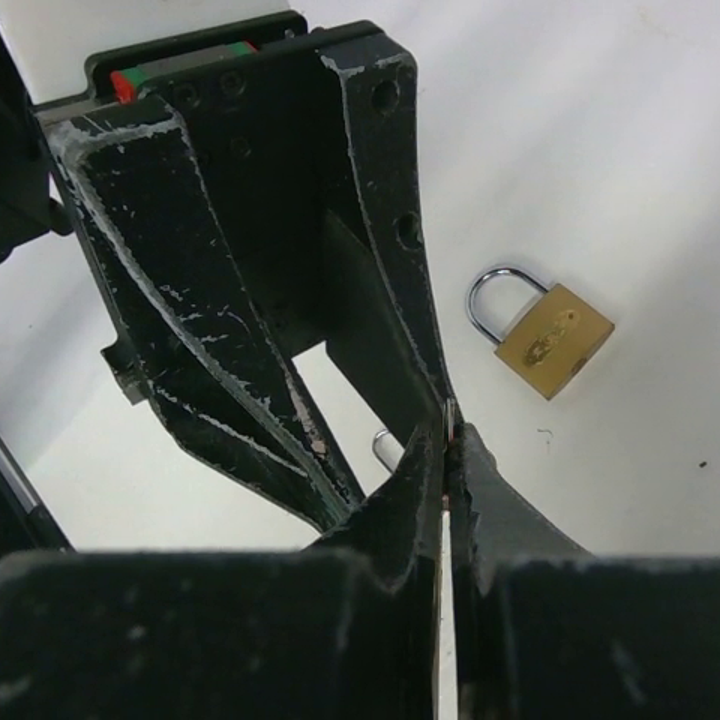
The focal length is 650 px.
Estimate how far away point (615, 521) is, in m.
0.40
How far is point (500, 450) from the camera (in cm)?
43.7
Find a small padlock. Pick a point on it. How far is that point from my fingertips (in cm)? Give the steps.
Where the fingertips would meet: pixel (447, 435), depth ≈ 15.0 cm
Small padlock: pixel (561, 330), depth ≈ 43.7 cm
Forward = object depth - fingertip depth = 43.7 - 15.0 = 28.7 cm
Right of the fingertips ≈ 7.4 cm
Down from the fingertips ≈ -3.8 cm
Straight-line distance = √(forward² + right² + down²) = √(28.7² + 7.4² + (-3.8)²) = 29.9 cm
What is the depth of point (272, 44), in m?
0.14
